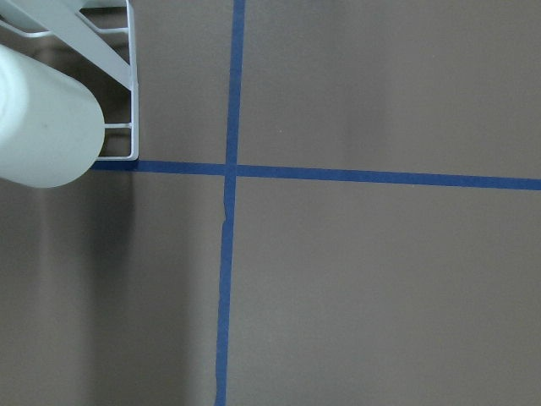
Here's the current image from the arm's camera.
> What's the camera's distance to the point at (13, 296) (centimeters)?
It's about 33.3cm away.
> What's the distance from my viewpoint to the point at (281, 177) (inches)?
Roughly 13.3in from the viewpoint.
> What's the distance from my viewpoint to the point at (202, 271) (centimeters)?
About 33.8cm.
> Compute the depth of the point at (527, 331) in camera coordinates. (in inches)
I'd say 13.8in.
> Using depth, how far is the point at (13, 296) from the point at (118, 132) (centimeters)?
Around 16.7cm.
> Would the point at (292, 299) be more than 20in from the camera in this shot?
No
